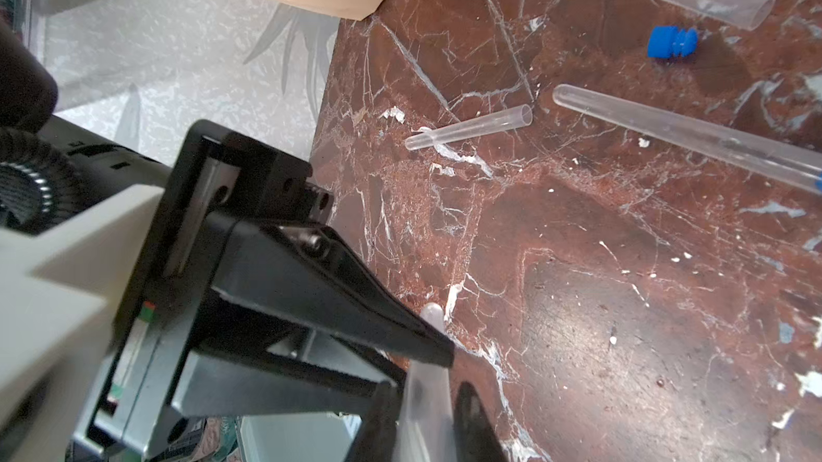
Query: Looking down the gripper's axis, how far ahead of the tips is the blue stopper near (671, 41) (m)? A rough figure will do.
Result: 0.15
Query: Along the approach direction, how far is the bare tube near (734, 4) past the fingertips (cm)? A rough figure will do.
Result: 14
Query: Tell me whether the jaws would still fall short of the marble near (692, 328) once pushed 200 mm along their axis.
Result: No.
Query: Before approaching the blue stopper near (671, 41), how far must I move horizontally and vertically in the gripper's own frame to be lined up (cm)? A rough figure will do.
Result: 14 to the right and 7 up
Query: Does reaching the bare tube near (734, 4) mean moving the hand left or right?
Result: right
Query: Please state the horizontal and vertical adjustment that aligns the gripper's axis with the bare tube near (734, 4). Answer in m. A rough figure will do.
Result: 0.16 to the right and 0.09 up
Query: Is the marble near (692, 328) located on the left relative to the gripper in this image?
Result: No.
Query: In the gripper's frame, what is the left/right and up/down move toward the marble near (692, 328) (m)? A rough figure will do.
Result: 0.14 to the right and 0.06 down
